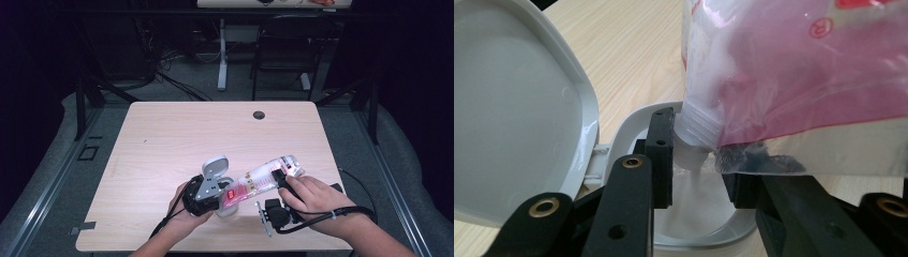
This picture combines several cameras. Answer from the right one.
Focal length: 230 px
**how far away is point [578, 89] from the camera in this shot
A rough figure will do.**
5 inches

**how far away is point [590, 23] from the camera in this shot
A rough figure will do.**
16 inches

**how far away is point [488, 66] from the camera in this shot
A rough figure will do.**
3 inches

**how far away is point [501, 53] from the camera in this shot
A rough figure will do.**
3 inches

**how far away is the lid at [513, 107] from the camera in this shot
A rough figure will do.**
4 inches

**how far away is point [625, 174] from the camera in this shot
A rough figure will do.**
3 inches

